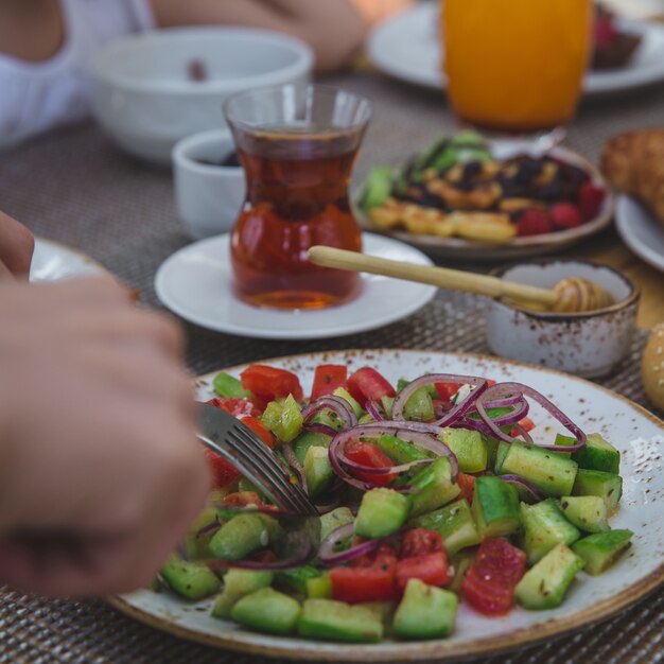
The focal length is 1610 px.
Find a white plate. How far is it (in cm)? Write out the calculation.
Position in the image: (227, 314)
Edges: (157, 291), (429, 299)
Span in pixels = √((429 − 157)² + (299 − 291)²) = 272 px
Physical span ≈ 12.0 cm
Distance = focal length × physical span / span in pixels = 1610 × 12.0 / 272 = 71.0 cm
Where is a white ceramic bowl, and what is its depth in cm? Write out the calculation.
Position in the image: (169, 90)
Edges: (92, 109), (307, 46)
Span in pixels = √((307 − 92)² + (109 − 46)²) = 224 px
Physical span ≈ 13.0 cm
Distance = focal length × physical span / span in pixels = 1610 × 13.0 / 224 = 93.4 cm
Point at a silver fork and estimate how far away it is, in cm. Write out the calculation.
Position in the image: (251, 458)
Edges: (199, 405), (316, 514)
Span in pixels = √((316 − 199)² + (514 − 405)²) = 160 px
Physical span ≈ 5.4 cm
Distance = focal length × physical span / span in pixels = 1610 × 5.4 / 160 = 54.3 cm
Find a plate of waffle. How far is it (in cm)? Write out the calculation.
Position in the image: (486, 199)
Edges: (354, 199), (613, 199)
Span in pixels = 613 − 354 = 259 px
Physical span ≈ 13.0 cm
Distance = focal length × physical span / span in pixels = 1610 × 13.0 / 259 = 80.8 cm
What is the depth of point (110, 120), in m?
0.910
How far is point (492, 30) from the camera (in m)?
0.902
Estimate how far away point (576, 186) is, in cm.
81.3
